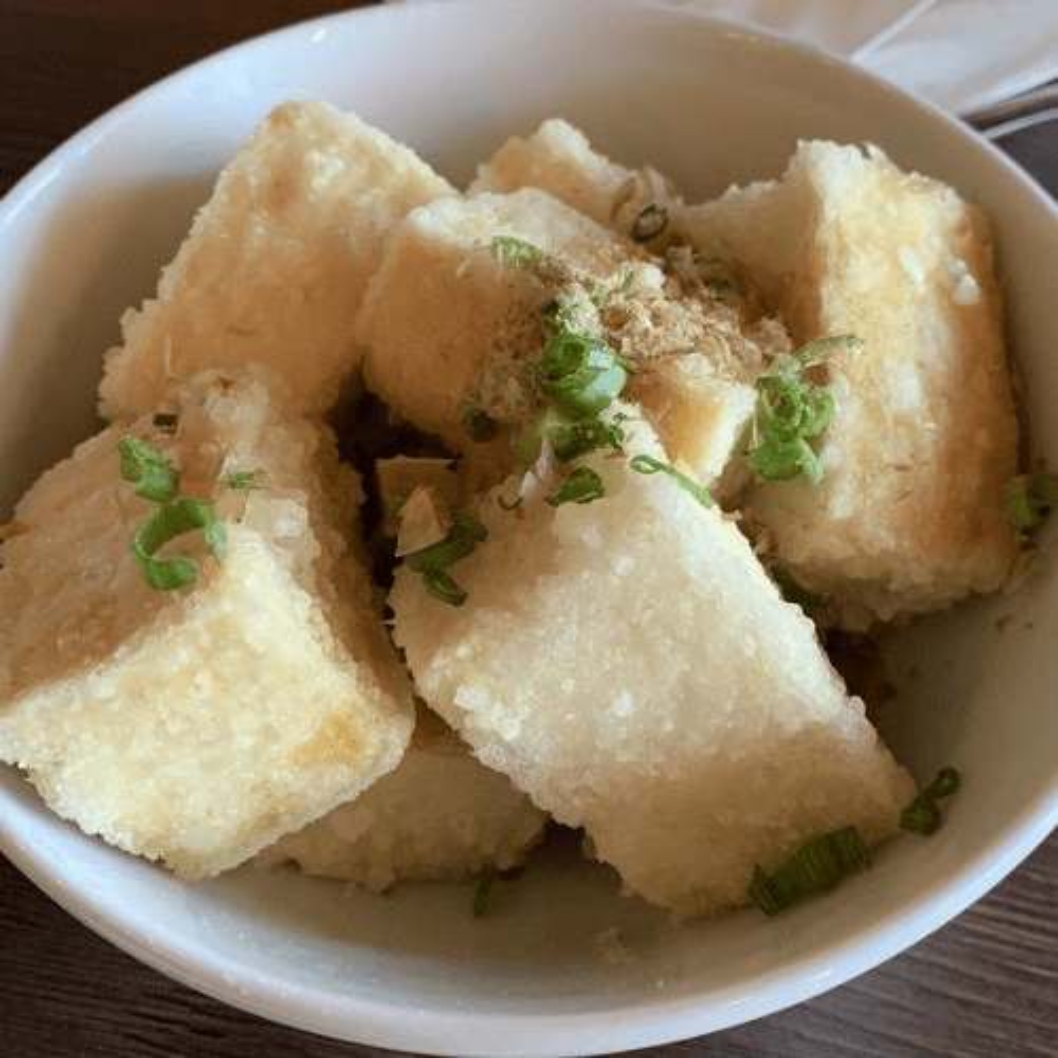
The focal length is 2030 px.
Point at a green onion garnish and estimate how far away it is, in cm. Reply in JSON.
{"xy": [792, 413], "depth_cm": 21.3}
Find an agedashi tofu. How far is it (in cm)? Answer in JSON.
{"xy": [648, 686], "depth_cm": 20.0}
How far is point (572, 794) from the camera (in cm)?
20.9
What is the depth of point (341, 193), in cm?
23.7
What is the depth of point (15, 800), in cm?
20.0
